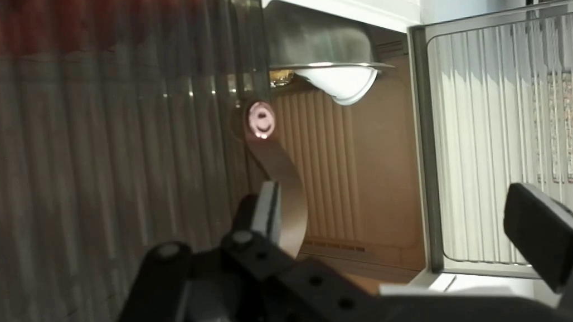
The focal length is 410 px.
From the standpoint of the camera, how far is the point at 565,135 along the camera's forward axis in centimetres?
29.1

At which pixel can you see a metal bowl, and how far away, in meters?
[319,44], 0.255 meters

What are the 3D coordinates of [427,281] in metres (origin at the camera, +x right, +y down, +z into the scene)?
(0.111, 0.095, 0.317)

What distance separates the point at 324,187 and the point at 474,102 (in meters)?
0.180

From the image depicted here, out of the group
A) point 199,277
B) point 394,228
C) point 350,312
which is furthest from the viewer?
point 394,228

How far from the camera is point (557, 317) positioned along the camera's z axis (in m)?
0.076

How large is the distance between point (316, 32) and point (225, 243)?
17.8 centimetres

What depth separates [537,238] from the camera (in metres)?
0.131

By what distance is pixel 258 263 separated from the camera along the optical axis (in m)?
0.106

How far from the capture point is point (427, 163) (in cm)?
32.9

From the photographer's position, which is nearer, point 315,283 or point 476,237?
point 315,283

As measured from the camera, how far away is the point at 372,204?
1.342 feet

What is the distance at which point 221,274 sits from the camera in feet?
0.370

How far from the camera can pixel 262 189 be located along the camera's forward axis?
0.149m

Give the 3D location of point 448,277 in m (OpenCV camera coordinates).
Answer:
(0.131, 0.095, 0.325)

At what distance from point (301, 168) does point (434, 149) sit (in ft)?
0.525

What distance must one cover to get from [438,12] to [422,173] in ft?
0.459

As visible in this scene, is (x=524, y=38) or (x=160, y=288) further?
(x=524, y=38)
